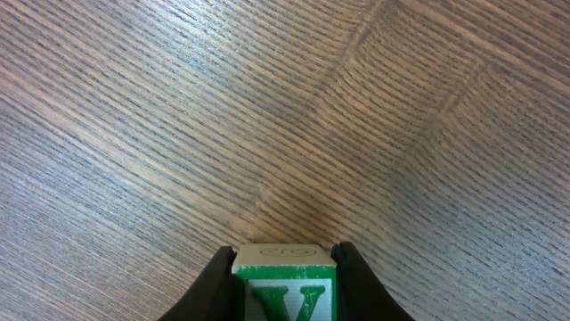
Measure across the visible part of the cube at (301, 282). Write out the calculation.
True size ~ 2.5 cm
Endpoints: (241, 282), (335, 282)
Size in the image = 335 - 241 = 94 px
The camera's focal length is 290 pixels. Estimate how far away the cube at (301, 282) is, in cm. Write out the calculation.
Distance = focal length * true size / size in the image = 290 * 2.5 / 94 = 7.7 cm
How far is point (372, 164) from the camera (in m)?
0.10
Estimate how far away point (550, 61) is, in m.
0.09
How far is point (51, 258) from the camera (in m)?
0.12
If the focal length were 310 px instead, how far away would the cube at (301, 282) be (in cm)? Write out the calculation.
Distance = focal length * true size / size in the image = 310 * 2.5 / 94 = 8.2 cm
